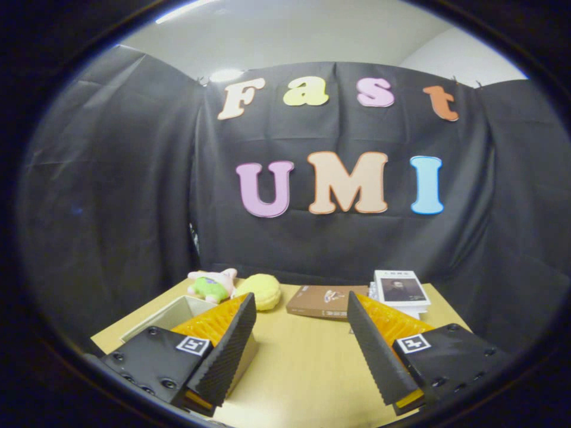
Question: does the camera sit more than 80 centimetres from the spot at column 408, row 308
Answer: No.

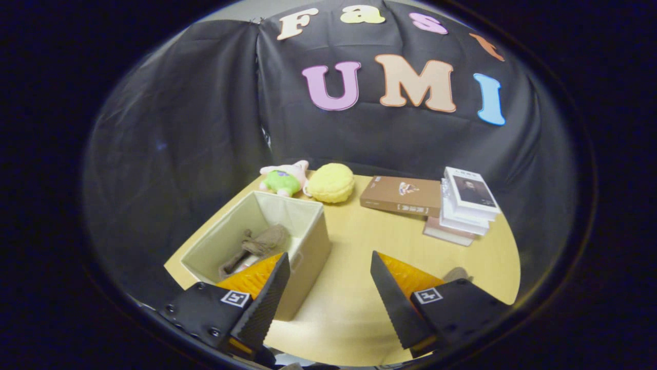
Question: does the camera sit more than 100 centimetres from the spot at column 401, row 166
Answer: No.

